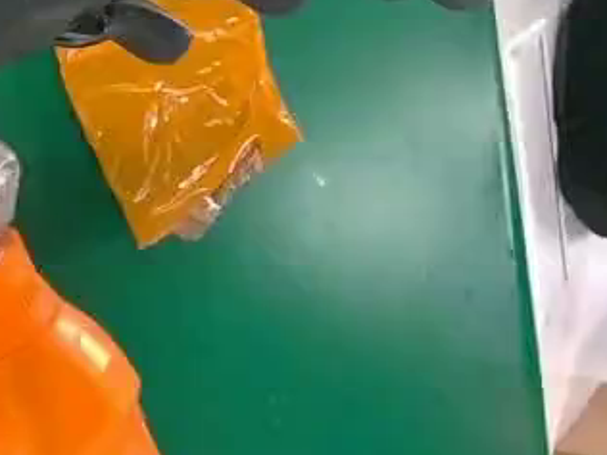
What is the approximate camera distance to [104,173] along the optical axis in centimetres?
32.1

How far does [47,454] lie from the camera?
236 mm

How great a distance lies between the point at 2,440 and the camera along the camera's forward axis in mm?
230

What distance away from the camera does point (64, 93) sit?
310mm

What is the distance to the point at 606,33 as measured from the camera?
2.618 ft

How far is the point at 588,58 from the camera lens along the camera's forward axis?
799 millimetres
